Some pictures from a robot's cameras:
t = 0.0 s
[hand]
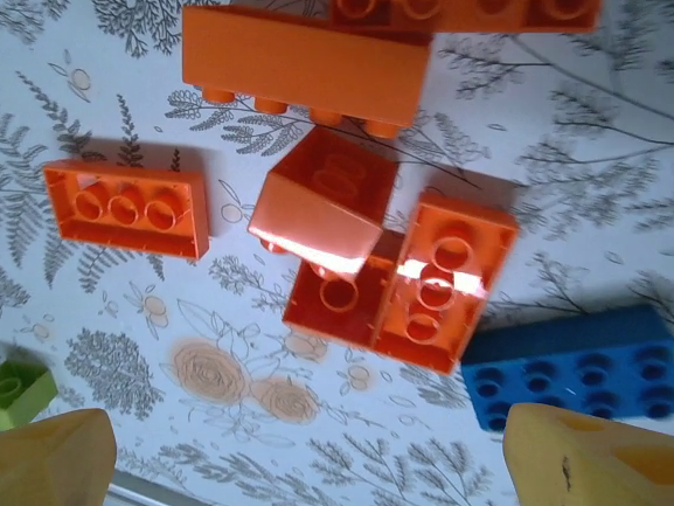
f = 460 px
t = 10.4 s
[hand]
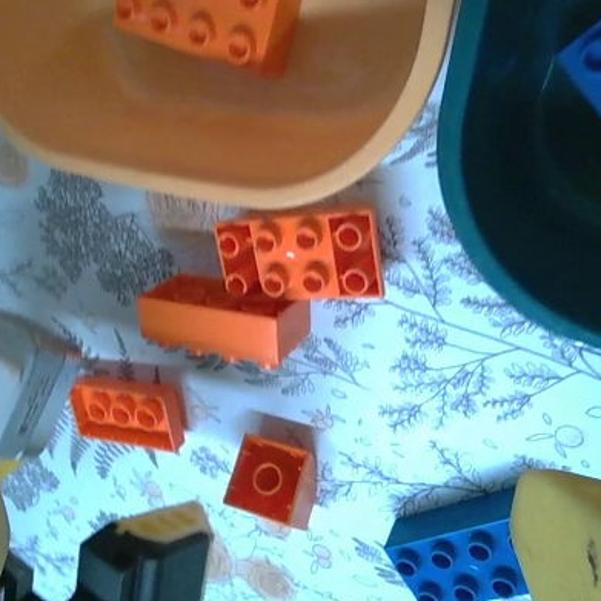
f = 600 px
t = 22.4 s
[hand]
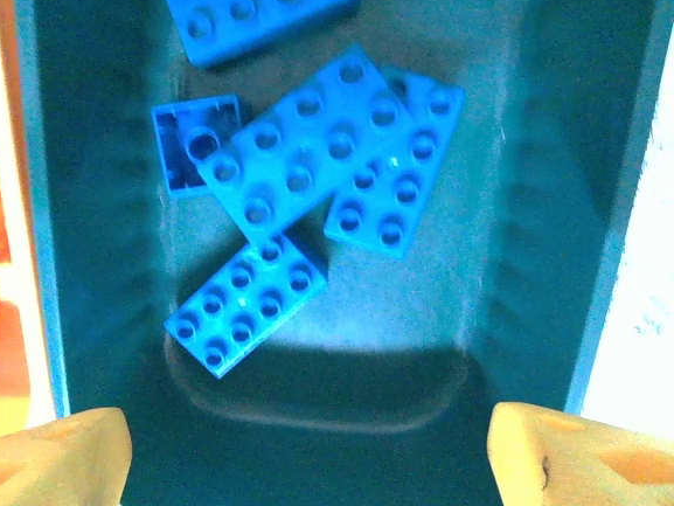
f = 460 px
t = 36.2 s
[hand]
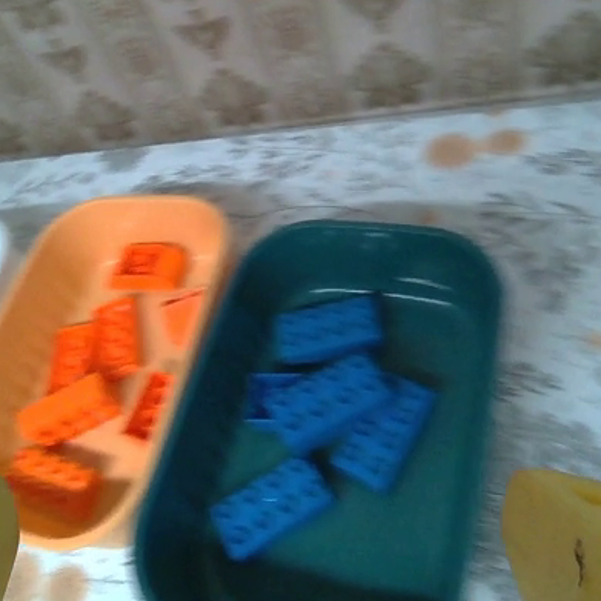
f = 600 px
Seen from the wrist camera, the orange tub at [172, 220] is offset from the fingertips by 2 in to the left.
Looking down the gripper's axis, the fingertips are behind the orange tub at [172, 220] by 14 in.
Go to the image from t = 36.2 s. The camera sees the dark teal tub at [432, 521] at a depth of 13 in.
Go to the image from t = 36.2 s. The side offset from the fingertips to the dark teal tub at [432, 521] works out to 4 in to the right.
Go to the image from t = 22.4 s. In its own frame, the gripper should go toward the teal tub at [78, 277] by 3 in to the left and 0 in up.
